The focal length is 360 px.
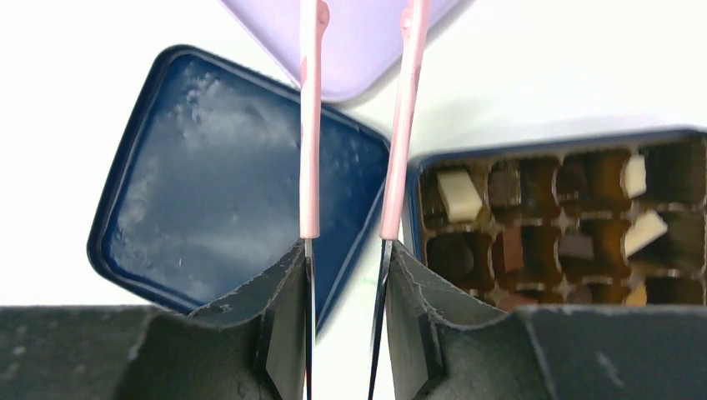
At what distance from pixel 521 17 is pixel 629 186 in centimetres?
13.5

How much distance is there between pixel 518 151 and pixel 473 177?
0.031m

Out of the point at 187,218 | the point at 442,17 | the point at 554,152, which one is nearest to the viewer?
the point at 554,152

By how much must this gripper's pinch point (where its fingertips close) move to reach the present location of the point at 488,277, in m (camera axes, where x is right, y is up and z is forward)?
(0.091, -0.032, 0.084)

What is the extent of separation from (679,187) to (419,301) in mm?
235

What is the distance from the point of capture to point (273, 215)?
0.271m

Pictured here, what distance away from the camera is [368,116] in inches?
10.31

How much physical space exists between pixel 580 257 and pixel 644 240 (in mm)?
46

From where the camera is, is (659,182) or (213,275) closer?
(659,182)

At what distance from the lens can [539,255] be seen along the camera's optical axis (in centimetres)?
23.0

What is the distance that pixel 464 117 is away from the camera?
0.261 metres

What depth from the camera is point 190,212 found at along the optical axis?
0.273 metres

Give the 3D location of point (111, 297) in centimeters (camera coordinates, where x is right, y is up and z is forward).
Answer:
(-19.1, -7.6, 28.4)

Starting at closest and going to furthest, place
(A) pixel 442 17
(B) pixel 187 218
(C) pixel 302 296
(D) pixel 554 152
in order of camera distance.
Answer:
(C) pixel 302 296
(D) pixel 554 152
(A) pixel 442 17
(B) pixel 187 218

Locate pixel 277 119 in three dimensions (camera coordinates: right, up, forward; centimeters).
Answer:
(-5.4, 6.0, 26.3)

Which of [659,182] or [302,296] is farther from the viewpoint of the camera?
[659,182]

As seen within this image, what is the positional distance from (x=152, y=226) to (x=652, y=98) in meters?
0.381

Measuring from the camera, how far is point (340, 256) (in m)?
0.273

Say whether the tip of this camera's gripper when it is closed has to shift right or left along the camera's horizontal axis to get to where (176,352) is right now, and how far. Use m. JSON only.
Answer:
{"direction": "left", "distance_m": 0.017}

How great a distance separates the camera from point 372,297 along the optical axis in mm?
279

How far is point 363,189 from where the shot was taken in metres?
0.267

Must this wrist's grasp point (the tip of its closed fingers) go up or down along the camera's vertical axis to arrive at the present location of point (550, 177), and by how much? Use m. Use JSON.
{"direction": "up", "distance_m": 0.031}

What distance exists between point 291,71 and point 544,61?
0.594 feet

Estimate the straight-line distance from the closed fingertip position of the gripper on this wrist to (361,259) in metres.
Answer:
0.129

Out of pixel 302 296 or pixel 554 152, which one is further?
pixel 554 152

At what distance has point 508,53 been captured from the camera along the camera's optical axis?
10.05 inches

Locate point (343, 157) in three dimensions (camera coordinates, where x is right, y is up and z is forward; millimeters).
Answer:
(-6, 32, 264)
